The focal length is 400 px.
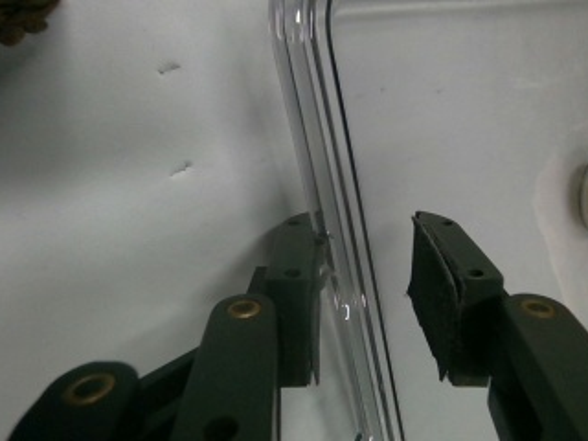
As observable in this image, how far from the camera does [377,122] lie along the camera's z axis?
0.105 metres

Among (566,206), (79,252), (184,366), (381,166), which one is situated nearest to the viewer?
(184,366)

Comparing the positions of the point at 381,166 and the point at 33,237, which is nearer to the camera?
the point at 33,237

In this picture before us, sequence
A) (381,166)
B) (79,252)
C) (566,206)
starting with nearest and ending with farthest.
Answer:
(79,252), (381,166), (566,206)

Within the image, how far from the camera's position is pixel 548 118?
0.544 feet

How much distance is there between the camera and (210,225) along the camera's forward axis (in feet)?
0.318

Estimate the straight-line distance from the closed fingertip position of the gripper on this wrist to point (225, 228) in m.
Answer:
0.039

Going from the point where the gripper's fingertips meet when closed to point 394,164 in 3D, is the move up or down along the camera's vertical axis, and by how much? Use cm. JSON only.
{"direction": "up", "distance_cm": 2.3}

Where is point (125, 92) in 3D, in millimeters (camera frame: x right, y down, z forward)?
(-36, -27, 89)

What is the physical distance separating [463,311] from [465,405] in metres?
0.091

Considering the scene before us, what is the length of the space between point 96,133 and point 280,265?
0.158ft

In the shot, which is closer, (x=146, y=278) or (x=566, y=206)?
(x=146, y=278)

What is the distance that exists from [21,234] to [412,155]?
3.82 inches

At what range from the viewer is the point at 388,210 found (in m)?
0.111

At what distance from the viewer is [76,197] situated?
0.085 m

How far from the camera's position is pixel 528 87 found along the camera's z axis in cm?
15.8

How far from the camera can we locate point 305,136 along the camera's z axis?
9.2 cm

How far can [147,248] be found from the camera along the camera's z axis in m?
0.091

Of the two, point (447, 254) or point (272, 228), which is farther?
point (272, 228)

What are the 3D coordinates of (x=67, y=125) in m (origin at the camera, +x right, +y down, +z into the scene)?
(-0.045, -0.019, 0.084)

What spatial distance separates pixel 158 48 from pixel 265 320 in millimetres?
66

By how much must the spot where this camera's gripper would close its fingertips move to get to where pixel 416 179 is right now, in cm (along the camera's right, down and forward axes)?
(1.8, -2.0, 0.6)

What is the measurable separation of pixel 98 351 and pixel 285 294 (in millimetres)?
45

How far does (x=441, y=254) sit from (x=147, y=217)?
64 millimetres

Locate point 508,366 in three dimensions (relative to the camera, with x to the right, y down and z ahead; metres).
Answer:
(0.036, 0.024, 0.063)

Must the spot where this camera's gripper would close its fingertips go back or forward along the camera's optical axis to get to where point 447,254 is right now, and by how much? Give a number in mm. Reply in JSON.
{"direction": "back", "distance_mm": 34}

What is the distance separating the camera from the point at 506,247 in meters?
0.155
